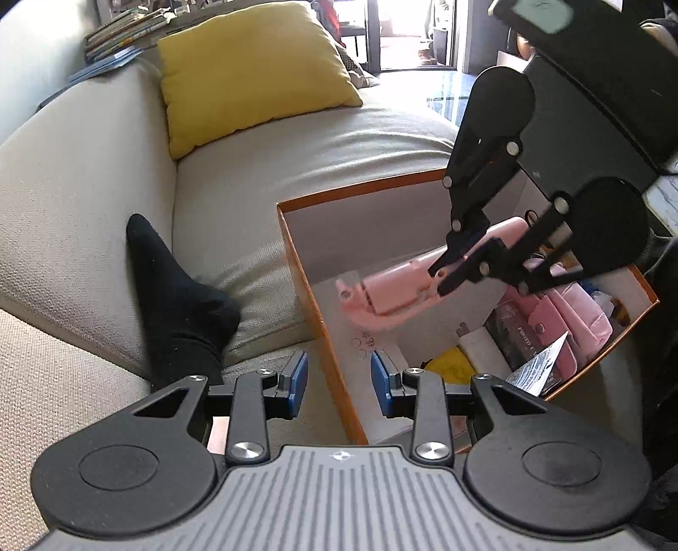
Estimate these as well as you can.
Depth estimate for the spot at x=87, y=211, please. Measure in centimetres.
It's about 27.0 cm away.

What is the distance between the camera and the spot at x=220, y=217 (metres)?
It's about 0.439 m away.

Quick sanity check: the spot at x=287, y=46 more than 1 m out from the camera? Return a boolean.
False

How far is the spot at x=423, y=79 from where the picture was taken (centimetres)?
It's roughly 208.2 cm from the lens.

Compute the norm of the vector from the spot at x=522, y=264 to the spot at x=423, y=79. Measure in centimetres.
Looks like 256.0 cm.

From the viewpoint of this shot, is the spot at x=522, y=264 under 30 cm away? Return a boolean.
True

